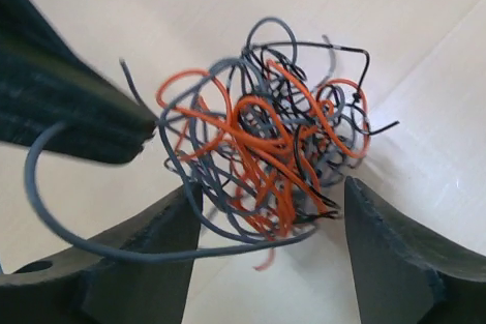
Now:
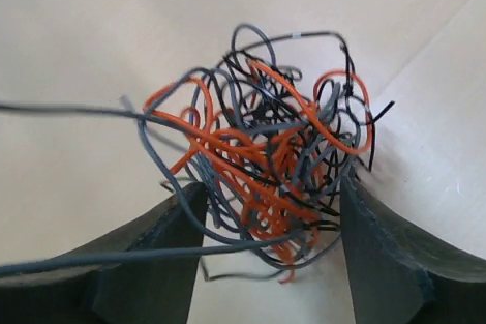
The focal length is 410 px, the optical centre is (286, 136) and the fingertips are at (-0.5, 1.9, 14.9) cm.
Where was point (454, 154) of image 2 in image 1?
[454, 153]
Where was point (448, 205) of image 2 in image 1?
[447, 200]
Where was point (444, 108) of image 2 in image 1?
[444, 111]
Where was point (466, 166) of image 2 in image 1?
[465, 163]
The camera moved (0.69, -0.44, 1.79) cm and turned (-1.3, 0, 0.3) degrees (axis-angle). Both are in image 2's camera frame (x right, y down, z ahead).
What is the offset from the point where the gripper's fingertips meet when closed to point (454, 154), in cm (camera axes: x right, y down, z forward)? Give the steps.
In image 1: (454, 153)
Lens distortion: small
With the camera's turn undone = (454, 153) rotated by (1.3, 0, -0.3) degrees = (454, 143)
Disparity in y = 143 − 154 = -11 px
Pixels from centre = 143 − 136 = 7 px
Depth = (focal length × move down − pixels from centre × move ahead) / disparity = (410 × (-0.44) − 7 × 1.79) / (-11) = (-180.4 − 12.53) / (-11) = -192.93 / (-11) = 17.5 cm
Right of the camera = (x − centre x) × depth / focal length = (454 − 286) × 17.5 / 410 = 7.2 cm
Down from the camera = (y − centre y) × depth / focal length = (154 − 136) × 17.5 / 410 = 0.8 cm
Offset = (right, down, depth) − fingertips = (7.2, 0.8, 17.5) − (-0.5, 1.9, 14.9) = (7.7, -1.1, 2.6) cm
Would closing now pinch that exact spot? no
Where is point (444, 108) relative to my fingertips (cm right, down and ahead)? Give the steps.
In image 1: (444, 111)
Lens distortion: small
With the camera's turn undone = (444, 111) rotated by (1.3, 0, -0.3) degrees = (444, 101)
Disparity in y = 101 − 108 = -7 px, too small to triangulate
Estimated depth ≈ 18.7 cm
Right of the camera = (x − centre x) × depth / focal length = (444 − 286) × 18.7 / 410 = 7.2 cm
Down from the camera = (y − centre y) × depth / focal length = (108 − 136) × 18.7 / 410 = -1.3 cm
Offset = (right, down, depth) − fingertips = (7.2, -1.3, 18.7) − (-0.5, 1.9, 14.9) = (7.7, -3.2, 3.8) cm
Would closing now pinch that exact spot? no
